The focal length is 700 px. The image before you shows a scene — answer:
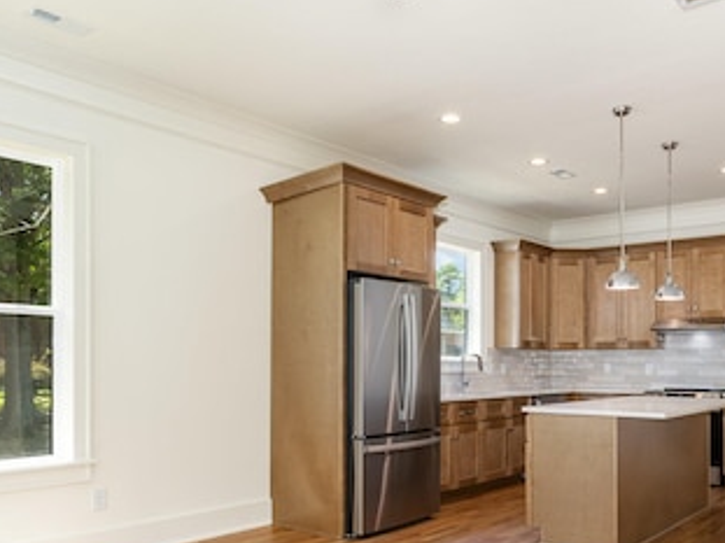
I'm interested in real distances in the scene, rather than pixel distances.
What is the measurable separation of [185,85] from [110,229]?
3.27 feet

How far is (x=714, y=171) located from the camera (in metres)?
5.86

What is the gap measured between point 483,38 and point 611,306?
4484 mm

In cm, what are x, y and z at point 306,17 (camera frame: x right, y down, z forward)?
(-25, -121, 364)

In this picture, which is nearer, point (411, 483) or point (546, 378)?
point (411, 483)

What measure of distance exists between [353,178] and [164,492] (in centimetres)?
237

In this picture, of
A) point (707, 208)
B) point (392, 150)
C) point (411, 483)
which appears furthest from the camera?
point (707, 208)

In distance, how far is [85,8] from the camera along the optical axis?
371 cm

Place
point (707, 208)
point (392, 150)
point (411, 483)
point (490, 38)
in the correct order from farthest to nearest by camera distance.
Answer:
point (707, 208), point (392, 150), point (411, 483), point (490, 38)

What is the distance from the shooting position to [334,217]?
15.8ft

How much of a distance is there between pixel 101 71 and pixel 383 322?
7.37 feet

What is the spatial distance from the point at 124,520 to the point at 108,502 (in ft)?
0.53

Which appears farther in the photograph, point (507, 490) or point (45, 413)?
point (507, 490)

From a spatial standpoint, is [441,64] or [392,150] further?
[392,150]

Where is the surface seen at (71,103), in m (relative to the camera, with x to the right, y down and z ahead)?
(-1.63, -0.93, 4.36)

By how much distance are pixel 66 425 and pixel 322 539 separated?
5.62 ft

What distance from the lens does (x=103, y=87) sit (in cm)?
449

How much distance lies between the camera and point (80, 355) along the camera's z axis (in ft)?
13.8

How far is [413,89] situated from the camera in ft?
14.6

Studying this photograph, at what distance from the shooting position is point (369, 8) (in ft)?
11.5

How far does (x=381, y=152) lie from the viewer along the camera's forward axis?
229 inches

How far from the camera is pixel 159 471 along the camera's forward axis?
4462 mm

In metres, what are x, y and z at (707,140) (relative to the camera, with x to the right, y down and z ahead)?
(2.57, -0.96, 5.10)
